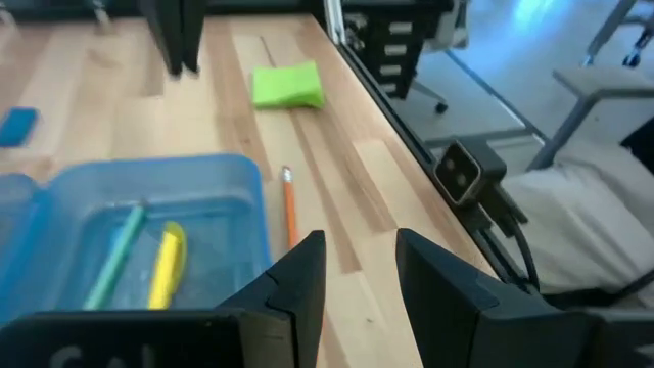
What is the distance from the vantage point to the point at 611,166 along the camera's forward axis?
1.913 ft

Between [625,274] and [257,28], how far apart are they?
0.668m

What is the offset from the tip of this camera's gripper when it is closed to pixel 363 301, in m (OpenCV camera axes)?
(0.013, 0.060, 0.119)

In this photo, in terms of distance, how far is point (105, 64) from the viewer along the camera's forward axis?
1.283ft

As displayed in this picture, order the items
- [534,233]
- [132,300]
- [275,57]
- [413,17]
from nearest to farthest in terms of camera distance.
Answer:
1. [132,300]
2. [275,57]
3. [534,233]
4. [413,17]

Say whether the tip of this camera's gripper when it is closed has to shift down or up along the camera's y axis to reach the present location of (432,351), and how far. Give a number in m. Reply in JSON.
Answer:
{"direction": "down", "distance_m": 0.020}

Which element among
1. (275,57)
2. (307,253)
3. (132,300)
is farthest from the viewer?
(275,57)

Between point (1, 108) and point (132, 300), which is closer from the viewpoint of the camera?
point (132, 300)

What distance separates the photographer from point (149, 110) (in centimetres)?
34.1

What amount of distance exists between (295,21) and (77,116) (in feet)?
1.136

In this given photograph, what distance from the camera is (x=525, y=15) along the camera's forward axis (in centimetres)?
330.1

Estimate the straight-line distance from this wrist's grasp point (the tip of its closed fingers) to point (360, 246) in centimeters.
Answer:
15.2

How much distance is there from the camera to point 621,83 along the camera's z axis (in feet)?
2.242

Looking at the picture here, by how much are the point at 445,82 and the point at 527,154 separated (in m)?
0.743

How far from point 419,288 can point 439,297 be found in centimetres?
1.2

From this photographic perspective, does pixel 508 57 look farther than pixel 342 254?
Yes

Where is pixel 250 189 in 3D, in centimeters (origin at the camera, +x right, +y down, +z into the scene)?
(-6.5, 0.2, 27.3)

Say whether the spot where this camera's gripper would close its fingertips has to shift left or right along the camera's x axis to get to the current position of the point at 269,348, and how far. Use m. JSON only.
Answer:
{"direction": "left", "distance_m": 0.018}

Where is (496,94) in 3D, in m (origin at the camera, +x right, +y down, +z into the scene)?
(1.081, -0.603, 2.143)

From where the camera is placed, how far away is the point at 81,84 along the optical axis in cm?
35.9

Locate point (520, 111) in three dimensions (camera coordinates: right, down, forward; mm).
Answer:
(1174, -463, 2025)

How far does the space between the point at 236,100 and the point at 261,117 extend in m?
0.040

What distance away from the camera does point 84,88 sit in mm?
355

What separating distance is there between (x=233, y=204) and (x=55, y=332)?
239mm

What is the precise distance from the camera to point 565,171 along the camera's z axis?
0.605m

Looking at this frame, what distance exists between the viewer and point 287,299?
0.205ft
